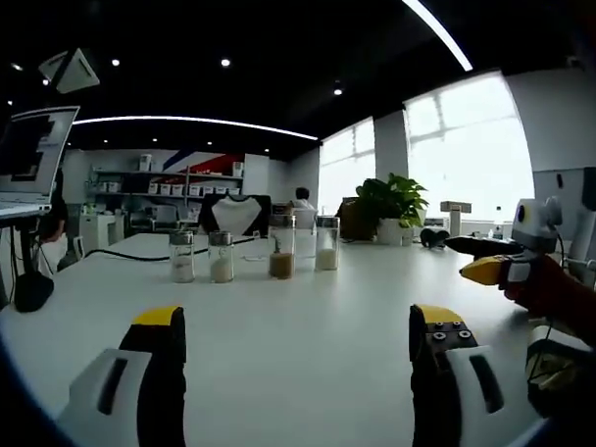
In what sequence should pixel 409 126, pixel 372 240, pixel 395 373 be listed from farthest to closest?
pixel 409 126, pixel 372 240, pixel 395 373

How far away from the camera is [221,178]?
15.738 feet

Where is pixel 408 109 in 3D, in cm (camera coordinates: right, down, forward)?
(163.9, -168.3, 239.1)

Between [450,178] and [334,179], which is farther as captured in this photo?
[334,179]

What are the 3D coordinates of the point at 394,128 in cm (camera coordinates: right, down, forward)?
(144.0, -140.1, 259.4)

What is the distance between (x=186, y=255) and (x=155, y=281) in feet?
0.26

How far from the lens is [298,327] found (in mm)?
204

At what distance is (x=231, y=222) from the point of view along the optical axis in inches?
47.06

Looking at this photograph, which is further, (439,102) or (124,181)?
(124,181)

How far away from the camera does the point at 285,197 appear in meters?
5.52

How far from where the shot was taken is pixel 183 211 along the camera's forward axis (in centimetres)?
430.9

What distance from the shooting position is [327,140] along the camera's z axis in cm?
426.6

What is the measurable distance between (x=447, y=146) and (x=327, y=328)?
8.934 feet

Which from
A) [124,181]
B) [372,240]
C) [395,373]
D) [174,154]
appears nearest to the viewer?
[395,373]

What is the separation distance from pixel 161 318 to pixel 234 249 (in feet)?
2.04

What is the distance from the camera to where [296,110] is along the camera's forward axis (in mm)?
3442

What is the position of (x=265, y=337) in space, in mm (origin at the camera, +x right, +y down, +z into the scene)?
(-33, 114, 181)

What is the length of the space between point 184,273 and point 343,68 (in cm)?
299.4

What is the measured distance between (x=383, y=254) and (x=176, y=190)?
4.87 m

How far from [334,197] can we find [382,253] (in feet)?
11.19

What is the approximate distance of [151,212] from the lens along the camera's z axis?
12.791 feet

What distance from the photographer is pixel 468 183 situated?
1725 millimetres

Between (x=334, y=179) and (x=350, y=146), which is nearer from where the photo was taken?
(x=350, y=146)
